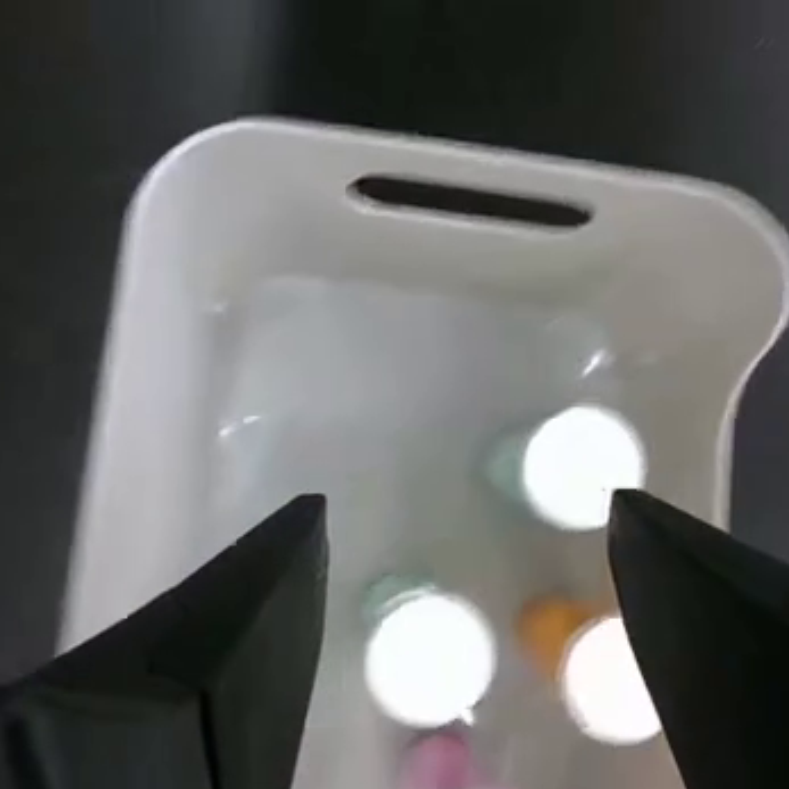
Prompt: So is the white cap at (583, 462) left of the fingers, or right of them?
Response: To bring the tool in line with the white cap at (583, 462), nudge it right.

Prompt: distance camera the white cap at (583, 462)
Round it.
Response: The camera sees the white cap at (583, 462) at a depth of 16cm.

